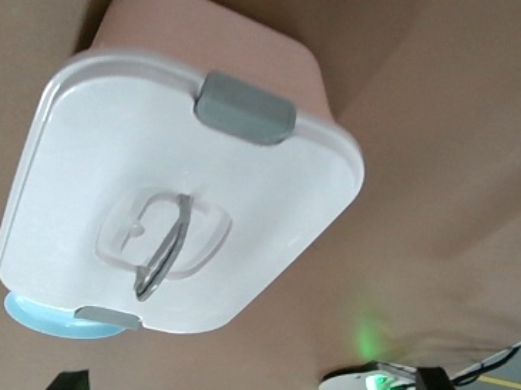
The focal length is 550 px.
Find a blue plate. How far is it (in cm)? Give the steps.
Position in the image: (47, 319)
Opposite edges: (4, 305), (103, 337)
Span in the image = √((103 - 4)² + (337 - 305)²) = 104 px
Actual span ≈ 16.1 cm
Distance = focal length · actual span / span in the image = 550 · 16.1 / 104 = 85.1 cm
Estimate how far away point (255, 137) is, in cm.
36.6
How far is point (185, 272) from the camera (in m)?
0.502
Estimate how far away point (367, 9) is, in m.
0.476
